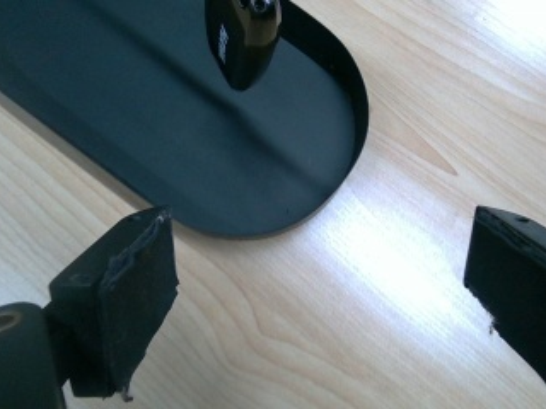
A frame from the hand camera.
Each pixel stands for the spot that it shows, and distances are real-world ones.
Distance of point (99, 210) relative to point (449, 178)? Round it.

23 centimeters

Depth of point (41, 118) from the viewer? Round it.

25 centimeters

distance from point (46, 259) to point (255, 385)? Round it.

15 centimeters

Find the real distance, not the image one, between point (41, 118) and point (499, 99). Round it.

32 centimeters

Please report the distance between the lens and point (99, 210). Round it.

24 centimeters

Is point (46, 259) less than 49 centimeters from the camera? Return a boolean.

True

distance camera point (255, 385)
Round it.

22 centimeters

